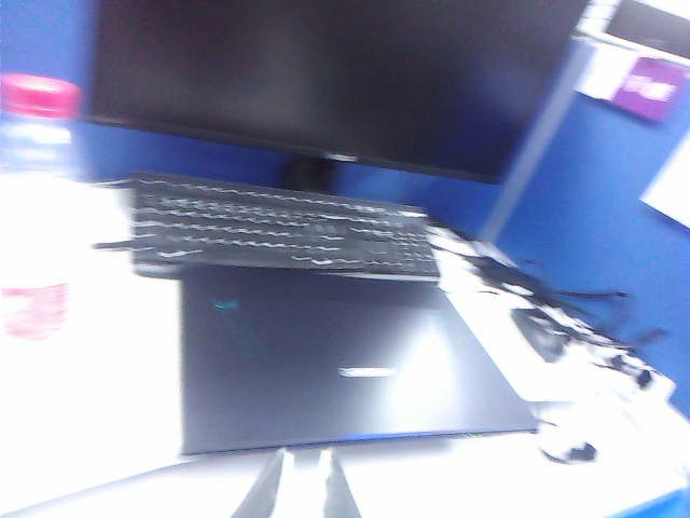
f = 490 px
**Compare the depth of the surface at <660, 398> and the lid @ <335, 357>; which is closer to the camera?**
The lid @ <335, 357>, I think.

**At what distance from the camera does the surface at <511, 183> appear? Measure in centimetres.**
105.6 centimeters from the camera.

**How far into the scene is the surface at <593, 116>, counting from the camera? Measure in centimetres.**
The depth is 90.6 centimeters.

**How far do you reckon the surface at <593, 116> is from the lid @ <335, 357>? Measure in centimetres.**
Just about 71.9 centimeters.

